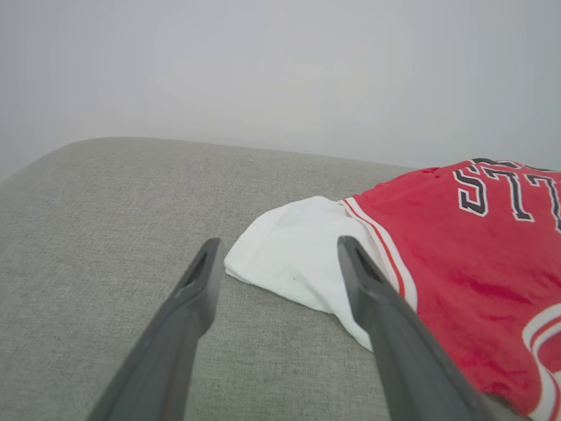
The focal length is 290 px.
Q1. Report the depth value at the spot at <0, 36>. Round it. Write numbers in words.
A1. forty-three centimetres

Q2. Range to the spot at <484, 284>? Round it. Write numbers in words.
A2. twenty centimetres

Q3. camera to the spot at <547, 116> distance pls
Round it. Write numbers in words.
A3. fifty centimetres

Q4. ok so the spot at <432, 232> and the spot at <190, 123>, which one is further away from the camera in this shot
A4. the spot at <190, 123>

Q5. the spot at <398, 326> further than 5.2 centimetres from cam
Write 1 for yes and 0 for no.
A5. 1

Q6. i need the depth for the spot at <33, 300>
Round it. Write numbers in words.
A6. nineteen centimetres

